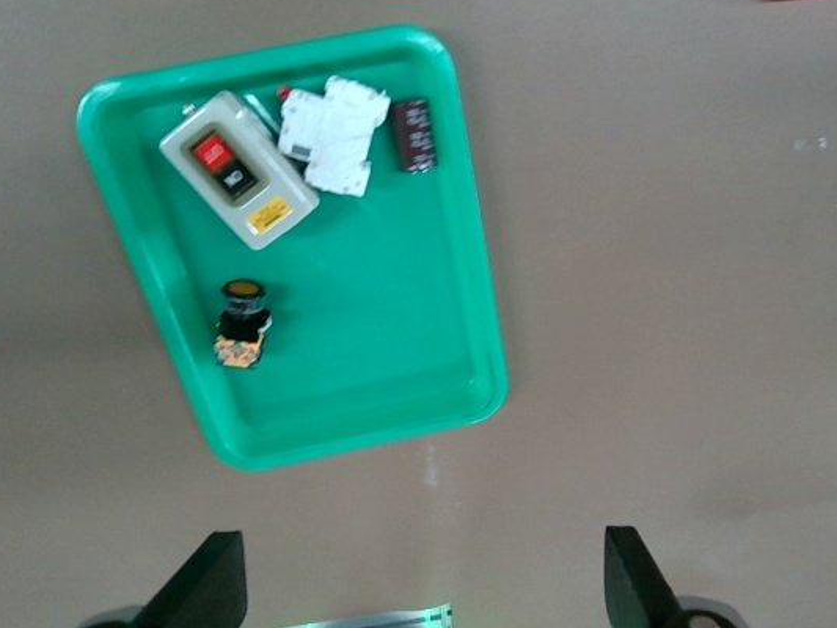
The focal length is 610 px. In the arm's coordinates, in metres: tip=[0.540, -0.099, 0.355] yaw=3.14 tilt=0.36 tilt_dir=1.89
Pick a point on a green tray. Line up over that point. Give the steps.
Green tray: pixel (383, 350)
Spot straight below the gripper: (398, 205)
Offset right in the picture ≈ -0.021 m
Offset up in the picture ≈ -0.130 m
Picture right, in the arm's axes = (cos(yaw), sin(yaw)) = (cos(3.14), sin(3.14)) = (-1.000, 0.002)
Picture up, in the arm's axes = (-sin(yaw), cos(yaw)) = (-0.002, -1.000)
Move = offset right · picture right + offset up · picture up = -0.021 · (-1.000, 0.002) + (-0.130) · (-0.002, -1.000) = (0.021, 0.130) m
Goal = tip + move = (0.540, -0.099) + (0.021, 0.130) = (0.561, 0.031) m
Length of the move = √(0.021² + 0.130²) = 0.132 m
Lined up already (within 0.02 m)? 0.132 ≥ 0.02, so no
